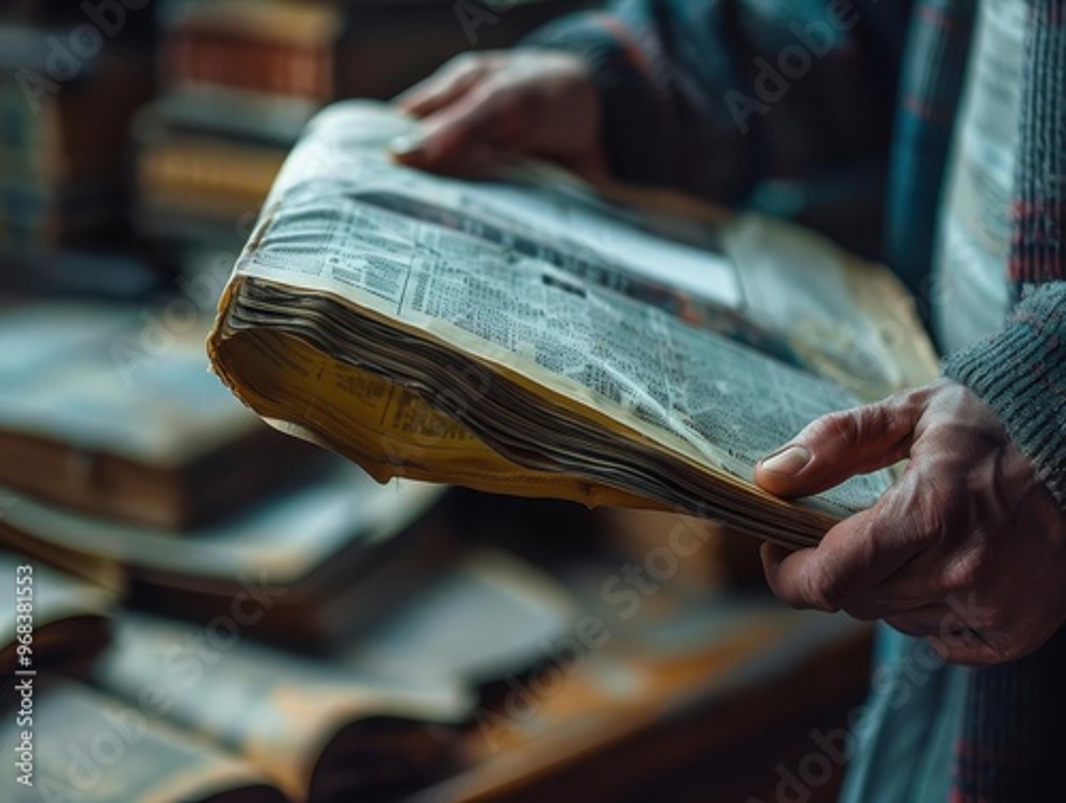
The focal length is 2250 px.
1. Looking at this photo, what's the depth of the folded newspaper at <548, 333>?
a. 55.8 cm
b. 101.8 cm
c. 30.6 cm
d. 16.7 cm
b. 101.8 cm
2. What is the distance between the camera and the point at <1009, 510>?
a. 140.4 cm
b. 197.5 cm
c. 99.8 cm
c. 99.8 cm
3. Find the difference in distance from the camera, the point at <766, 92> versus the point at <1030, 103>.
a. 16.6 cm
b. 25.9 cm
b. 25.9 cm
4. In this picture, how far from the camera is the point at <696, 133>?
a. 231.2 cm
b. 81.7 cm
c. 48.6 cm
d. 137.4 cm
d. 137.4 cm
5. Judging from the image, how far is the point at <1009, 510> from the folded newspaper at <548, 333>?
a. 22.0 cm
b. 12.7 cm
a. 22.0 cm
